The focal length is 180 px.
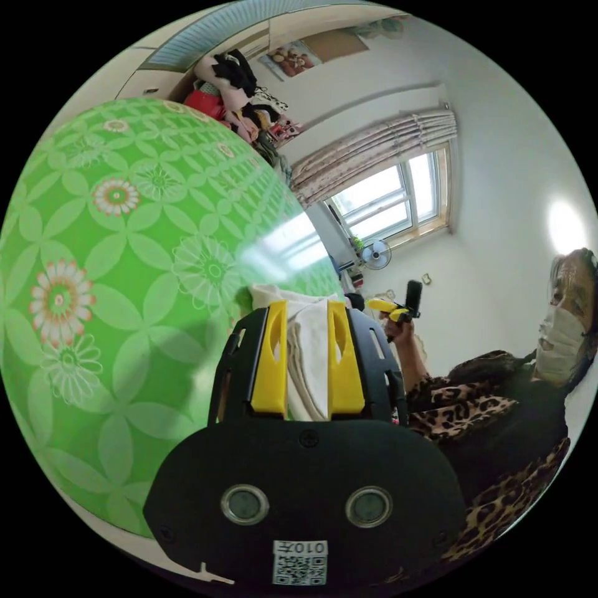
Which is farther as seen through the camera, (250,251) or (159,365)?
(250,251)

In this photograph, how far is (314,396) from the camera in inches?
10.17

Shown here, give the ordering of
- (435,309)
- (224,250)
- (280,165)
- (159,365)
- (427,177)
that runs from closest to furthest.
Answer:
1. (159,365)
2. (224,250)
3. (280,165)
4. (427,177)
5. (435,309)

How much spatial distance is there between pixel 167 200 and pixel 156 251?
0.092m

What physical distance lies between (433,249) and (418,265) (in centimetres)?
47.0

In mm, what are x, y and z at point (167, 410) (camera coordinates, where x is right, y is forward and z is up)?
(-116, 109, -92)

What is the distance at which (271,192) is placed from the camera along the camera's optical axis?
20.42 inches

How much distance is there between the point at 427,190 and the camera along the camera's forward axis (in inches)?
84.80

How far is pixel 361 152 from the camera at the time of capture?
135.0cm

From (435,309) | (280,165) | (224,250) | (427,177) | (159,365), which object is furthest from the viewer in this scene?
(435,309)

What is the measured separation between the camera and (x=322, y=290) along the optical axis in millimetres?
606

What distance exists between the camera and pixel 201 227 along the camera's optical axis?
21.8 centimetres

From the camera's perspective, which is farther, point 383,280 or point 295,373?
point 383,280

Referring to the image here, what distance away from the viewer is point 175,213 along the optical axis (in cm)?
18.1

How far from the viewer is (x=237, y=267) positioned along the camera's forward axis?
261 millimetres

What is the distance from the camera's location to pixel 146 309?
0.126 m

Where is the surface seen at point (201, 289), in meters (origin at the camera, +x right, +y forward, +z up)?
(-0.120, 0.191, 0.019)

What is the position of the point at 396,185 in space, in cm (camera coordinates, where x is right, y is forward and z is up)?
(154.2, 217.0, 192.9)

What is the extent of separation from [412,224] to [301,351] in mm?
3713

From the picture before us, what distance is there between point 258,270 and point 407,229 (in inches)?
142.55

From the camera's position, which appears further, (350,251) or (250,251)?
(350,251)

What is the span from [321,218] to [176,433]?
8.906 feet

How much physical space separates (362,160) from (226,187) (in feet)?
6.342
